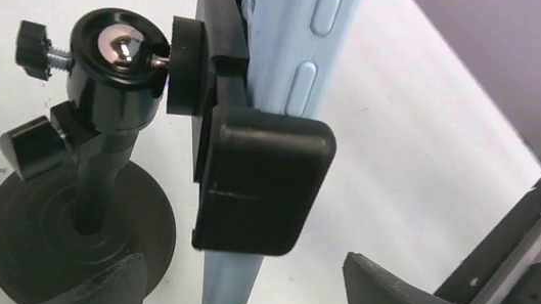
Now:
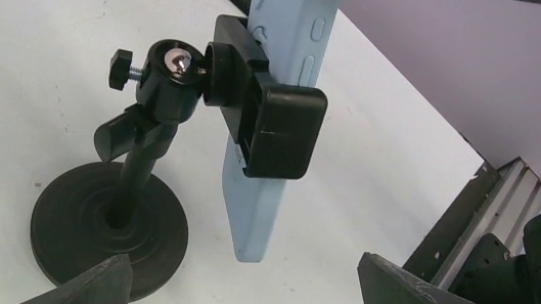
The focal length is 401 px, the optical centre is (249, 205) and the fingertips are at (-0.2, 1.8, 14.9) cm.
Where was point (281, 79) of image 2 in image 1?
[259, 98]
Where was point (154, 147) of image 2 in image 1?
[105, 159]
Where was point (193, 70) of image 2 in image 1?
[145, 59]
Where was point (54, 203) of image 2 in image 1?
[12, 202]
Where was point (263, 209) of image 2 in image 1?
[229, 285]
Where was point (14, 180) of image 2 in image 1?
out of view
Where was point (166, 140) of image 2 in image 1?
[118, 152]
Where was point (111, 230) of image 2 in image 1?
[80, 237]
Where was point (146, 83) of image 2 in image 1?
[72, 76]
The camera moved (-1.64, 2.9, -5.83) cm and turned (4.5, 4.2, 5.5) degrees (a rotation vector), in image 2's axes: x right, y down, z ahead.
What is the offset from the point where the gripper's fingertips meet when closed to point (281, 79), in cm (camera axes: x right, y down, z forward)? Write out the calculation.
Same point in image 1: (259, 98)
Lens distortion: small
With the camera's turn undone = (259, 98) rotated by (-4.5, -4.2, -5.5) degrees = (221, 132)
Parallax in x = 221 - 281 = -60 px
Pixels from centre = 221 - 249 = -28 px
Depth = (focal length · move right - pixels from centre · move ahead) / parallax = (401 · (-1.64) - (-28) · (-5.83)) / (-60) = (-657.64 - 163.24) / (-60) = -820.88 / (-60) = 13.7 cm
Right of the camera = (x - centre x) · depth / focal length = (281 - 249) · 13.7 / 401 = 1.1 cm
Down from the camera = (y - centre y) · depth / focal length = (79 - 205) · 13.7 / 401 = -4.3 cm
From the fingertips = (right, down, depth) - fingertips = (1.1, -4.3, 13.7) - (-0.2, 1.8, 14.9) = (1.3, -6.1, -1.2) cm
Would closing now pinch that exact spot? no
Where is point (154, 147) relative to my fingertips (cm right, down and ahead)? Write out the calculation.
Same point in image 1: (105, 159)
Lens distortion: small
With the camera's turn undone = (105, 159) rotated by (-4.5, -4.2, -5.5) degrees = (69, 206)
Parallax in x = 69 - 154 = -85 px
Pixels from centre = 69 - 249 = -180 px
Depth = (focal length · move right - pixels from centre · move ahead) / parallax = (401 · (-1.64) - (-180) · (-5.83)) / (-85) = (-657.64 - 1049.4) / (-85) = -1707.04 / (-85) = 20.1 cm
Right of the camera = (x - centre x) · depth / focal length = (154 - 249) · 20.1 / 401 = -4.8 cm
Down from the camera = (y - centre y) · depth / focal length = (147 - 205) · 20.1 / 401 = -2.9 cm
From the fingertips = (right, down, depth) - fingertips = (-4.8, -2.9, 20.1) - (-0.2, 1.8, 14.9) = (-4.6, -4.7, 5.2) cm
Would closing now pinch that exact spot? no
